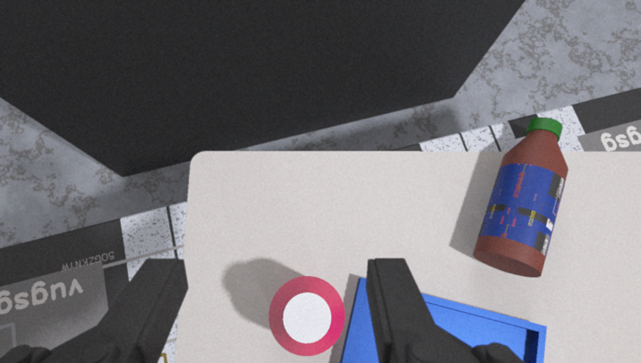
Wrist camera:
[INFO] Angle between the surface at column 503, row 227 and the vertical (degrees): 48 degrees
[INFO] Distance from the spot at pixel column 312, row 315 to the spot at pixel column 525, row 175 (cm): 22.9 cm
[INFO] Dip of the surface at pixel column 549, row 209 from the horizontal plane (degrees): 24 degrees
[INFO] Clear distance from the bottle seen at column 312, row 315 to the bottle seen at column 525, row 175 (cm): 13.0 cm
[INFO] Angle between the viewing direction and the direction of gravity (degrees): 16 degrees
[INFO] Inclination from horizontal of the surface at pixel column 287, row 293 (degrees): 59 degrees
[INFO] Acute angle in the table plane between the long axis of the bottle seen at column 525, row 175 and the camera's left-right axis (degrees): 67 degrees
